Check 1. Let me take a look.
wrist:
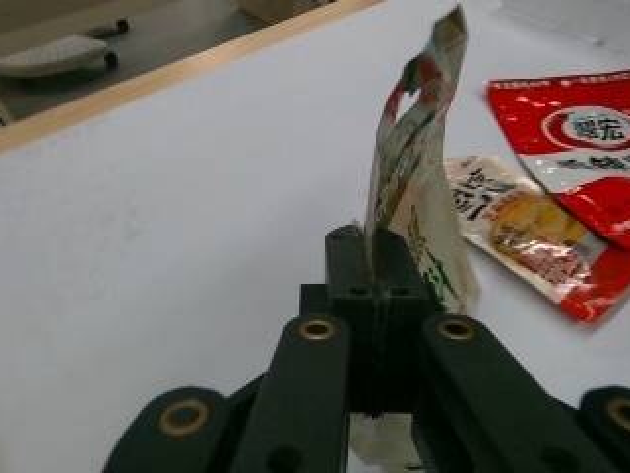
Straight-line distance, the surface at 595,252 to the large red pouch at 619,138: 163mm.
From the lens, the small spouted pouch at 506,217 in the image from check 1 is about 286mm away.
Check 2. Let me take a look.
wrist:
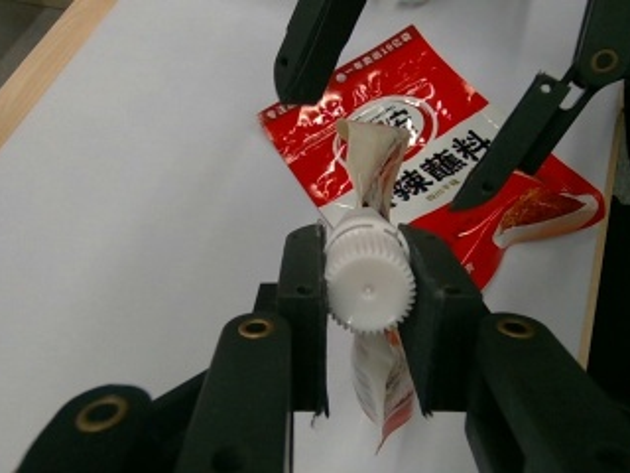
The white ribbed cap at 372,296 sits 90mm from the camera.
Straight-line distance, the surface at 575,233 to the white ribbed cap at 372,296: 249mm.
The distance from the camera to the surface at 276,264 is 303mm.
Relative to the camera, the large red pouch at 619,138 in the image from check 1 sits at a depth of 360mm.
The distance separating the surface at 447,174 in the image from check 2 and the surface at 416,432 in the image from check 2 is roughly 171mm.
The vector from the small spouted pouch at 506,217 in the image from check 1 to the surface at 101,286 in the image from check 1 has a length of 279mm.
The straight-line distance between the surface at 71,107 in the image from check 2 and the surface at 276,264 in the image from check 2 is 267mm.
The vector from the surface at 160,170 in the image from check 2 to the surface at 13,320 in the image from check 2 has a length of 157mm.
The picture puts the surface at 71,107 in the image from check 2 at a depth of 403mm.
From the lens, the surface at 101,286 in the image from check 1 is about 291mm away.
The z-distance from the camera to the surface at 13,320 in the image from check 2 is 317mm.
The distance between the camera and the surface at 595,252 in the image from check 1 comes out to 259mm.
